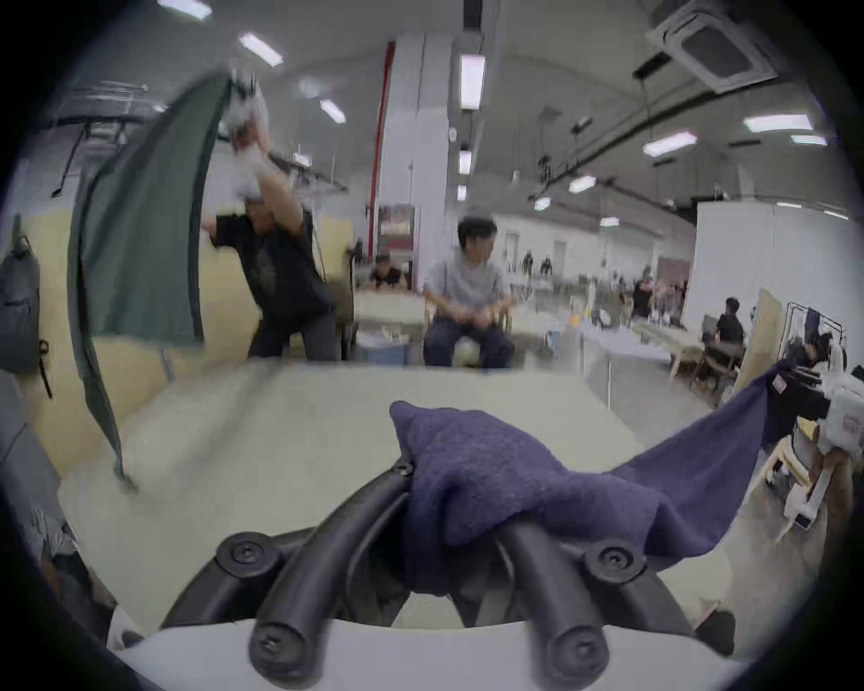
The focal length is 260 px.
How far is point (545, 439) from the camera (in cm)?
74.0
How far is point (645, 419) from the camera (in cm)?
166.6
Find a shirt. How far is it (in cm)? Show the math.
Pixel: (472, 286)
Endpoints: (433, 266), (504, 296)
Apparent span = √((504 − 433)² + (296 − 266)²) = 77 px
Physical span ≈ 50.5 cm
Distance from the camera = focal length × physical span / apparent span = 260 × 50.5 / 77 = 170.5 cm
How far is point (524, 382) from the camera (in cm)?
109.8
